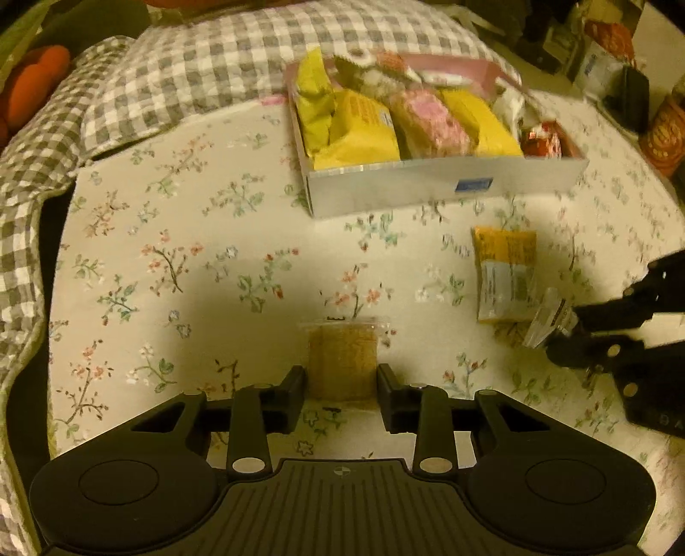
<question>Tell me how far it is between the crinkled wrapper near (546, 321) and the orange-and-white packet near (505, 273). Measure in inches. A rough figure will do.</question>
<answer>2</answer>
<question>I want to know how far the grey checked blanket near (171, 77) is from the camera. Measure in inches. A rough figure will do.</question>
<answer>10</answer>
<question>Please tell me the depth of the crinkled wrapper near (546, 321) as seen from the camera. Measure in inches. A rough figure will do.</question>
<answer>6</answer>
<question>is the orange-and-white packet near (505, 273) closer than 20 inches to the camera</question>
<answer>Yes.</answer>
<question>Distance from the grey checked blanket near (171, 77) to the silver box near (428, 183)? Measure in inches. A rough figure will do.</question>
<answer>12</answer>
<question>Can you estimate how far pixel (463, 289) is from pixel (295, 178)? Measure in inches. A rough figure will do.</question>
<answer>6</answer>
